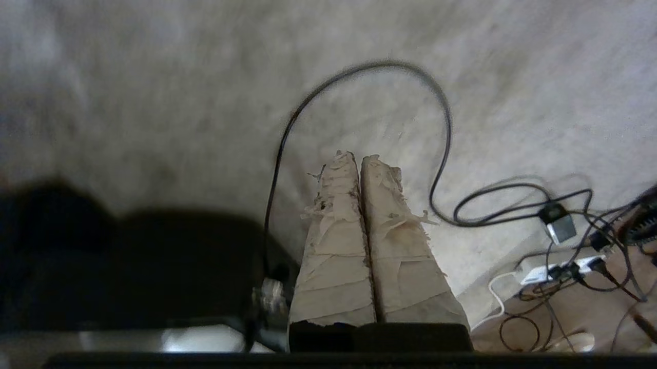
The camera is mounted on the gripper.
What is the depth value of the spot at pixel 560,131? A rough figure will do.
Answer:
56 cm
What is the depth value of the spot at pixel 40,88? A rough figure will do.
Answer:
37 cm
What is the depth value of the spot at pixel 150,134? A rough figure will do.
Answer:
42 cm
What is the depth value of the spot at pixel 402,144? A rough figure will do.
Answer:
51 cm
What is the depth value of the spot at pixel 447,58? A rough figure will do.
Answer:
43 cm
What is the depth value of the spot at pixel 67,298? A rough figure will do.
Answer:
27 cm
